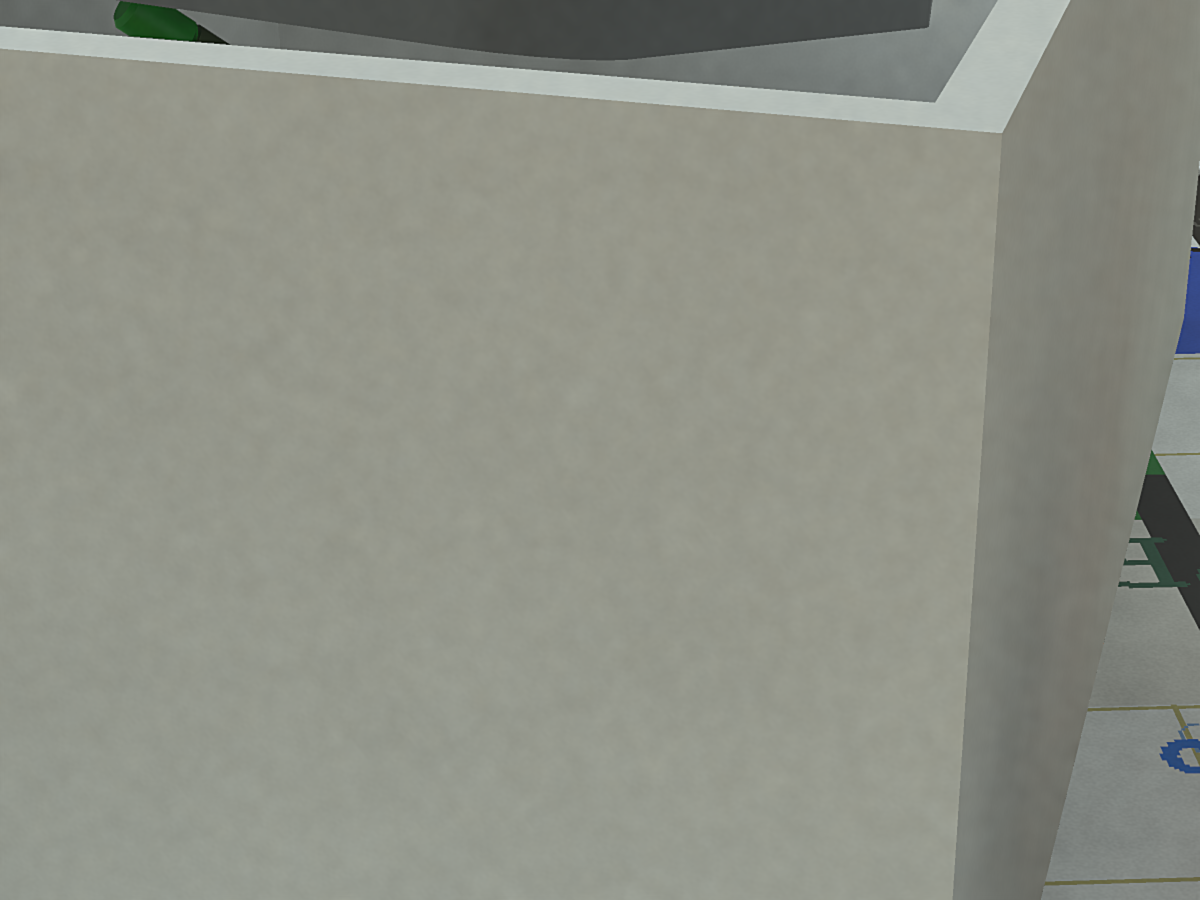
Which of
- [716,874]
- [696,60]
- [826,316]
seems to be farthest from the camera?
[696,60]

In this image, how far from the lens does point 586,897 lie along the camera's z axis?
0.30 meters

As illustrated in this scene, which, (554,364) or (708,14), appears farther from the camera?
(708,14)

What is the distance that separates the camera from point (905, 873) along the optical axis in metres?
0.29

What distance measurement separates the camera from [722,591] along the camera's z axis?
27.7 cm

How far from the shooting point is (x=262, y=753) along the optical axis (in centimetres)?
30.7

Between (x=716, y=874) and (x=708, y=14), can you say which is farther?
(x=708, y=14)

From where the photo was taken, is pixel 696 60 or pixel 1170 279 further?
pixel 696 60

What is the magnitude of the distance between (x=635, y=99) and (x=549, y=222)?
0.02 metres

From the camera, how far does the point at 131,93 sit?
273 millimetres

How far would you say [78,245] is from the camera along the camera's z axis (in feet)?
0.93

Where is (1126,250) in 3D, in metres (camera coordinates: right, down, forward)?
(0.091, -0.035, 0.424)

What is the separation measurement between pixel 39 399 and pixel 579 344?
0.230 ft

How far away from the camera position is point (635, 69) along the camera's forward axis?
25.74 inches

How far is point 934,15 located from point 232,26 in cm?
18.5

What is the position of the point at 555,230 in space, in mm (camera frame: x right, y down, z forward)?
(-5, -24, 265)

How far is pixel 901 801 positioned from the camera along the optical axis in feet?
0.92

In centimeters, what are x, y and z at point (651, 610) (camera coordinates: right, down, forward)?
(0.6, 1.8, 28.1)

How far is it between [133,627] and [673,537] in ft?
0.24

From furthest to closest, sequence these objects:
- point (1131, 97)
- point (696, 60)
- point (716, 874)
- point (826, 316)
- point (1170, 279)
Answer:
point (696, 60) > point (1170, 279) > point (1131, 97) > point (716, 874) > point (826, 316)

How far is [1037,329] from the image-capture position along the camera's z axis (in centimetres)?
30.0

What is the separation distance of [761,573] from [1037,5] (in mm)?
76

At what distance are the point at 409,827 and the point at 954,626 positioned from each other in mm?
77
